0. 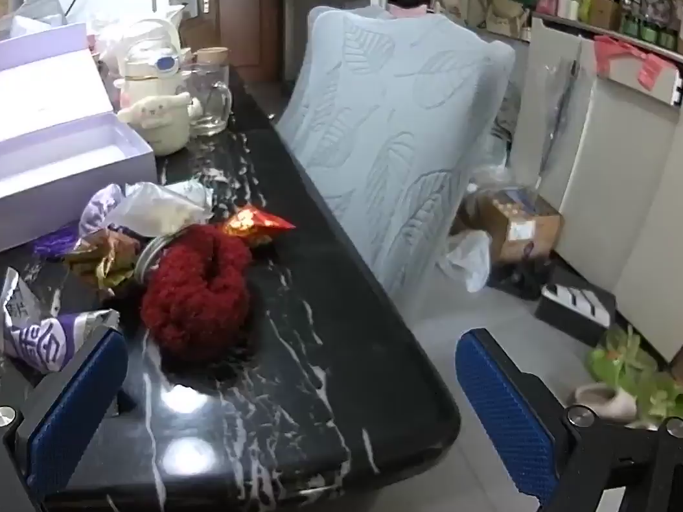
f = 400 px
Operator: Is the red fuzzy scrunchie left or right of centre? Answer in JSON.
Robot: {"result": "left"}
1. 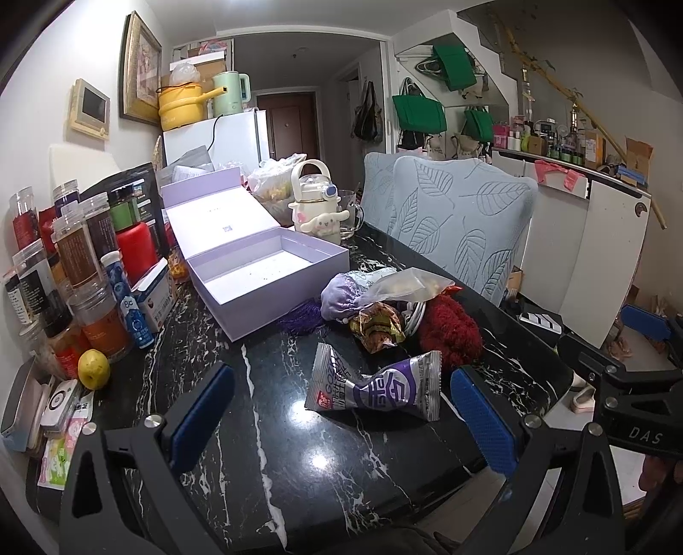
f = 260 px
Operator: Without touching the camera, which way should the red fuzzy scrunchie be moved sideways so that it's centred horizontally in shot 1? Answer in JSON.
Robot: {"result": "left"}
